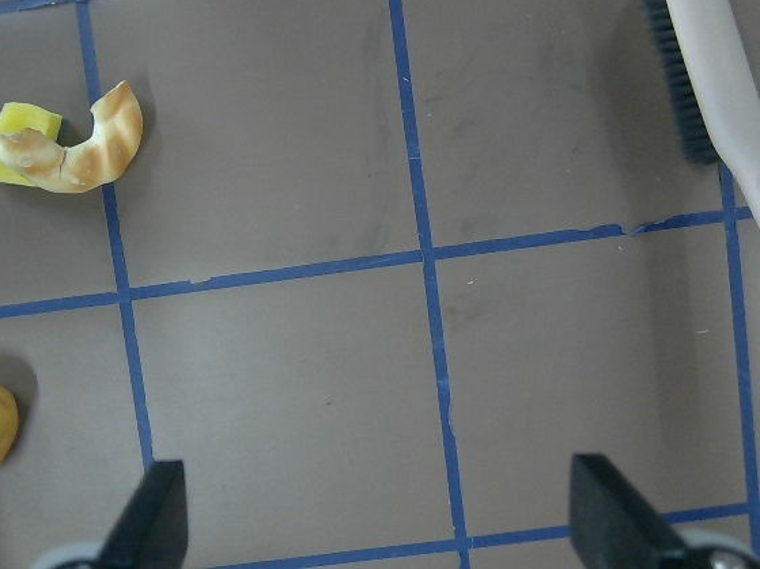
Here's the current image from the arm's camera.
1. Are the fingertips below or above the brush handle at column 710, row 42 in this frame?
below
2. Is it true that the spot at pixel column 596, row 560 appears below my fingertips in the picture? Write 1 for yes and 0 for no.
1
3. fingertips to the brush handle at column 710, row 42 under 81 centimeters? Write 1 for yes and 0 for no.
1
